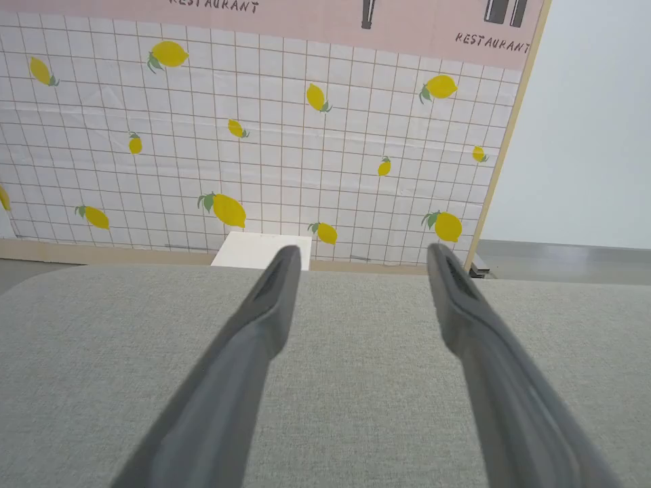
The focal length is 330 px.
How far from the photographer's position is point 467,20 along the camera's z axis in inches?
26.01

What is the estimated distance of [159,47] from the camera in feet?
2.267

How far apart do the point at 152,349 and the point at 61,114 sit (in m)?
0.766

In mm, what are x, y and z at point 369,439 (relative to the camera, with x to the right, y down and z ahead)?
(29, 128, 217)

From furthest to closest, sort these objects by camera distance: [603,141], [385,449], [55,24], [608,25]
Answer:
[603,141] → [608,25] → [55,24] → [385,449]

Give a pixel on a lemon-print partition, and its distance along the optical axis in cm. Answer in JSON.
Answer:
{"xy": [257, 122], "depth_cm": 76.8}

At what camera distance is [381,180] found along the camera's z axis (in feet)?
2.752

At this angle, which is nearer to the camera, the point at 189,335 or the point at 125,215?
the point at 189,335

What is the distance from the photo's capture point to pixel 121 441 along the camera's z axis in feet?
0.702

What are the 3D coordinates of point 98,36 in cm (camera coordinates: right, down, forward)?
(-46.9, -43.0, 68.1)

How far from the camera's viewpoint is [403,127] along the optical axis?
77.2cm

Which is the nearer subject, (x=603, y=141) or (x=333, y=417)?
(x=333, y=417)

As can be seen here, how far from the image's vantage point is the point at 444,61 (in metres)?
0.700

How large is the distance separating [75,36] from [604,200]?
5.148 feet

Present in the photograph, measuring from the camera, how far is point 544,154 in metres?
0.986

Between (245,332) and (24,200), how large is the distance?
1.107m

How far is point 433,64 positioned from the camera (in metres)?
0.705

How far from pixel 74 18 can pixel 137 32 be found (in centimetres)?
12.7
